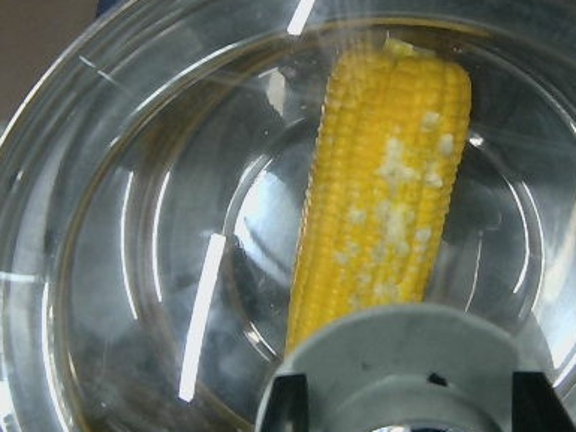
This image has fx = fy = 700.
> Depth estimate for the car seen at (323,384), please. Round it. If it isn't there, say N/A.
N/A
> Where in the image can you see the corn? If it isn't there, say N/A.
(376,193)
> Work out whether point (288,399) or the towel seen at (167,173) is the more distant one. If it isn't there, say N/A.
N/A
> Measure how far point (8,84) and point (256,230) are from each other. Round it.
5in
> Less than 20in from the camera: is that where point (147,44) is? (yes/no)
yes
